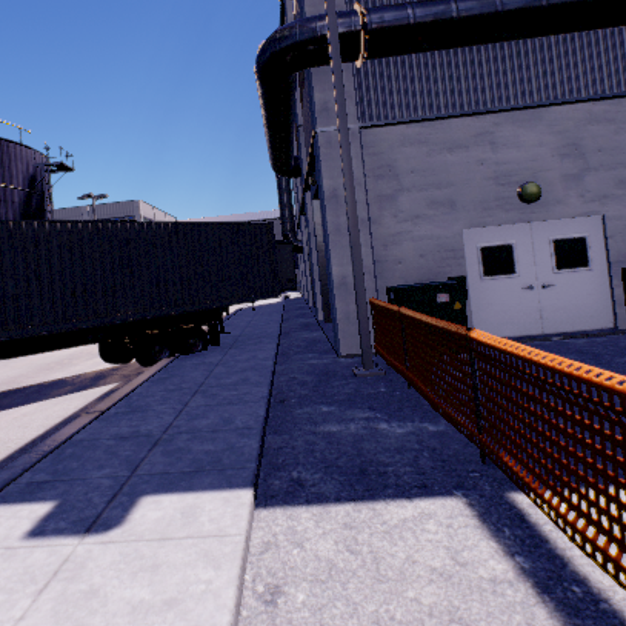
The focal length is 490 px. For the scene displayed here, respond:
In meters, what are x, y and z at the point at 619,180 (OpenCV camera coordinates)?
(6.53, -2.94, 11.40)

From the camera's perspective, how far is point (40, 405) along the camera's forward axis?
9.31 metres

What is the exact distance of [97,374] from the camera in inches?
483

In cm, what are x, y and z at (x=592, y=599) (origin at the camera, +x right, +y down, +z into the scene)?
(152, 157, 317)

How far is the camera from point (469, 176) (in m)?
11.2

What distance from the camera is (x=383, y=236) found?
11.2 metres

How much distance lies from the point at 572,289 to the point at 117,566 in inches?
436

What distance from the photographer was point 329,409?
7.25 meters

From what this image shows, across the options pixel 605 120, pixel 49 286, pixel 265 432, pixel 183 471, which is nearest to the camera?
pixel 183 471

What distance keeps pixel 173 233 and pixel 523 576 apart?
11005mm

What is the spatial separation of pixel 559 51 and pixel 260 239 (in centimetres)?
879

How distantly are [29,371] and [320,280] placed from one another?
995 centimetres

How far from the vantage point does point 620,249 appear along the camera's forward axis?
11.5 metres

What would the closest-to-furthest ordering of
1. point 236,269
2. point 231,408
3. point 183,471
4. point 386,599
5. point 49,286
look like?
point 386,599
point 183,471
point 231,408
point 49,286
point 236,269

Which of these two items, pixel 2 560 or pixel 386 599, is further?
pixel 2 560

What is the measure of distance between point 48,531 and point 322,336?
11732 mm

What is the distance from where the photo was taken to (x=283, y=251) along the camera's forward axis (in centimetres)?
2407

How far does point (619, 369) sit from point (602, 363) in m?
0.50

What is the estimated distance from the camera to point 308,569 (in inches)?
138

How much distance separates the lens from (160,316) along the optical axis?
1222 cm

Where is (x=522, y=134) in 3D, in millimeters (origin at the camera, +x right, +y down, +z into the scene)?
(4537, -3994, 11212)

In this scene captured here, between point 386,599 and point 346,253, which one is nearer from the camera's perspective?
point 386,599

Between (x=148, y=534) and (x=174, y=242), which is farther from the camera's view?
(x=174, y=242)
